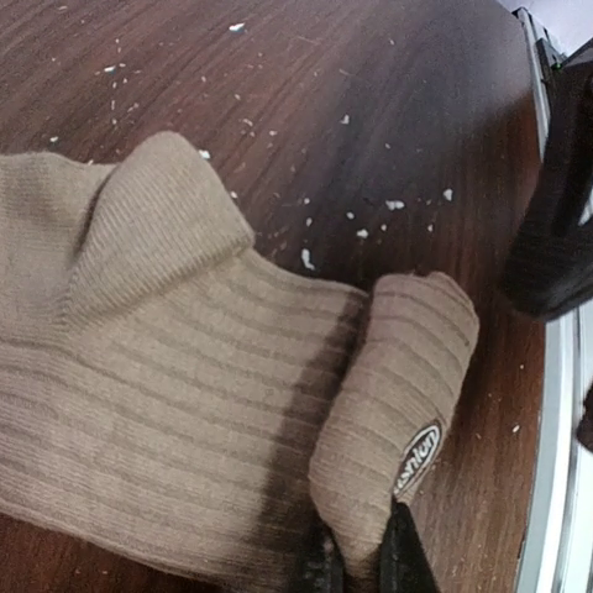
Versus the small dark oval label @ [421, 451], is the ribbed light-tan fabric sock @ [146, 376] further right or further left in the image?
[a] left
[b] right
[a] left
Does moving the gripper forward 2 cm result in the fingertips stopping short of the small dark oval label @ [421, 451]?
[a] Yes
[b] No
[b] No
